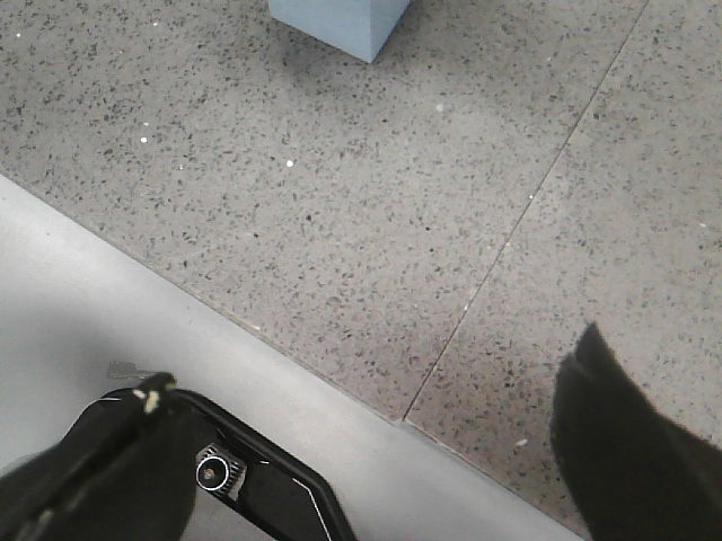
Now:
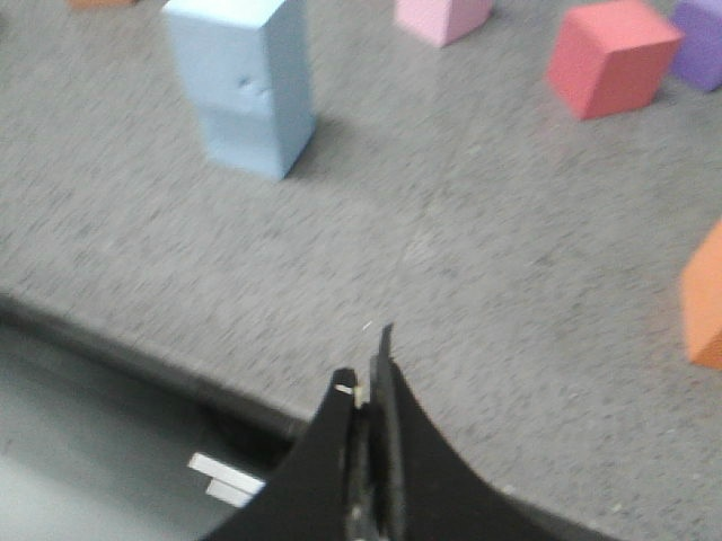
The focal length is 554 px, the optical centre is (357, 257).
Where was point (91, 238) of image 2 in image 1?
[116, 128]
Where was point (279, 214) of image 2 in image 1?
[363, 121]
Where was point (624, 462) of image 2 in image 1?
out of view
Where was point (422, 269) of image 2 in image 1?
[550, 235]
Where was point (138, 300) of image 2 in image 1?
[176, 231]
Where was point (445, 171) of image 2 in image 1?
[604, 76]
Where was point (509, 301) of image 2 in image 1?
[662, 300]
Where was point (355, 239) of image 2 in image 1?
[464, 175]
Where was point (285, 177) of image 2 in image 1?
[376, 59]
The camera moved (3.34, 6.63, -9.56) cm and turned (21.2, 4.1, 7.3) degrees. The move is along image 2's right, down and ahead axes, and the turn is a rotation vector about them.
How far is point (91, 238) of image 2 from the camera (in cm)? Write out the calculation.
Match in image 1: (116, 128)
Lens distortion: small
Corrected for the turn = (116, 128) rotated by (-21.2, -4.1, -7.3) degrees = (67, 370)
Parallax in y = 370 - 238 = 132 px
Pixels from centre = 370 - 257 = 113 px
Depth = (focal length × move down - pixels from centre × move ahead) / parallax = (554 × 6.63 - 113 × (-9.56)) / 132 = (3673.02 - (-1080.28)) / 132 = 4753.3 / 132 = 36.0 cm
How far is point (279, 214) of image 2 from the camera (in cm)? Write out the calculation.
Match in image 1: (363, 121)
Lens distortion: small
Corrected for the turn = (363, 121) rotated by (-21.2, -4.1, -7.3) degrees = (319, 331)
Parallax in y = 331 - 214 = 117 px
Pixels from centre = 331 - 257 = 74 px
Depth = (focal length × move down - pixels from centre × move ahead) / parallax = (554 × 6.63 - 74 × (-9.56)) / 117 = (3673.02 - (-707.44)) / 117 = 4380.46 / 117 = 37.4 cm
